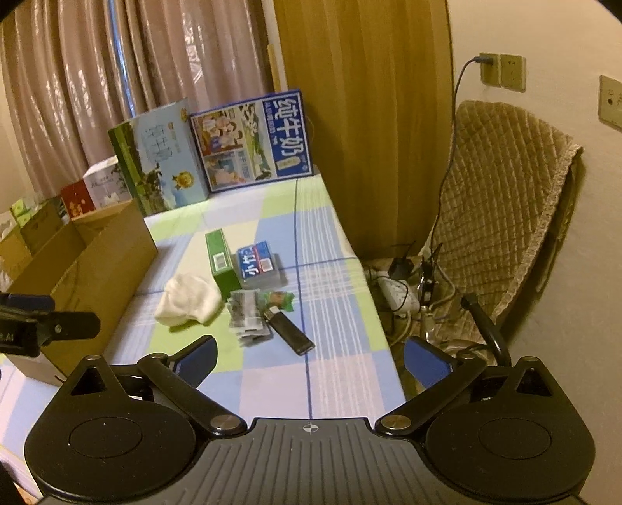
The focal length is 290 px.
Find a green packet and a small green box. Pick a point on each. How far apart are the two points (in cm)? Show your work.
Green packet: at (279, 298), depth ≈ 38.3 cm
Small green box: at (223, 270), depth ≈ 38.3 cm
Difference across the image ≈ 8.5 cm
Depth difference = 38.3 - 38.3 = 0.0 cm
Distance = √(difference across the image² + depth difference²) = √(8.5² + 0.0²) = 8.5 cm
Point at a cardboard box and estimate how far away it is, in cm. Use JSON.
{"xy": [93, 265], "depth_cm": 35.5}
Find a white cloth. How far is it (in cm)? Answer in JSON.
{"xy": [191, 297], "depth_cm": 37.8}
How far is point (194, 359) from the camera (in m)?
0.10
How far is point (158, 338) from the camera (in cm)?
37.2
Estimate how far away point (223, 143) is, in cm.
65.7
